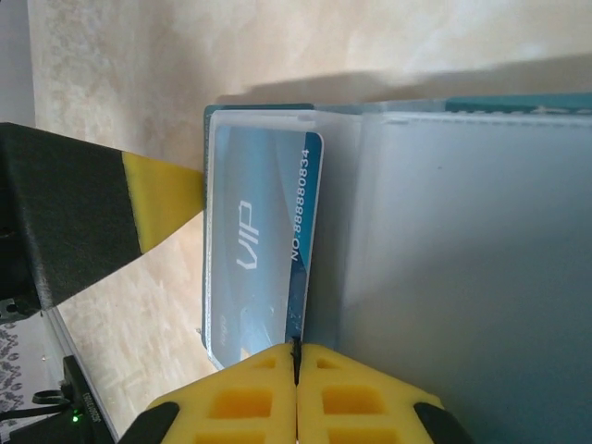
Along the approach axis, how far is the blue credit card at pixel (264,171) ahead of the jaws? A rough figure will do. About 1 in, forward only.
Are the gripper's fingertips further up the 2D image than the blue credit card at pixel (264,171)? No.
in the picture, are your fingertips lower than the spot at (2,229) Yes.
